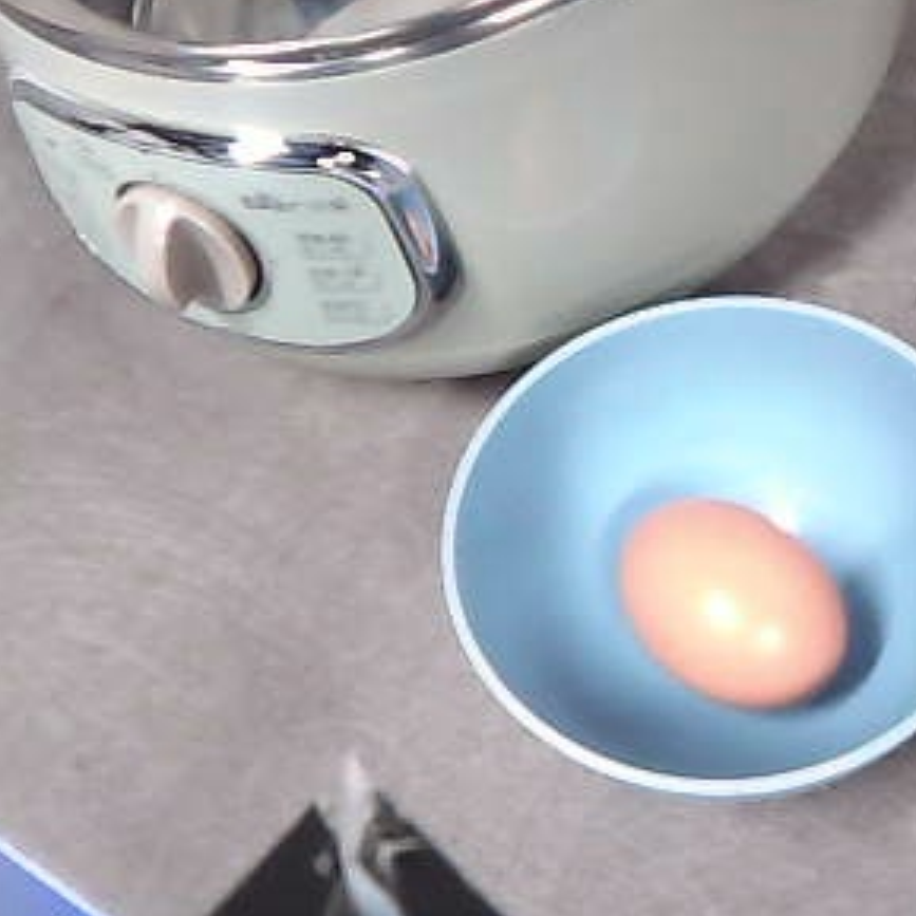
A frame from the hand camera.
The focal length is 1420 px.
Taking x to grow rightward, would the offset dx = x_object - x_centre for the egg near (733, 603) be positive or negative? Positive
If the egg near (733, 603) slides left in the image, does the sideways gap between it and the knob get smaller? Yes
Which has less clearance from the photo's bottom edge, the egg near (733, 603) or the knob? The egg
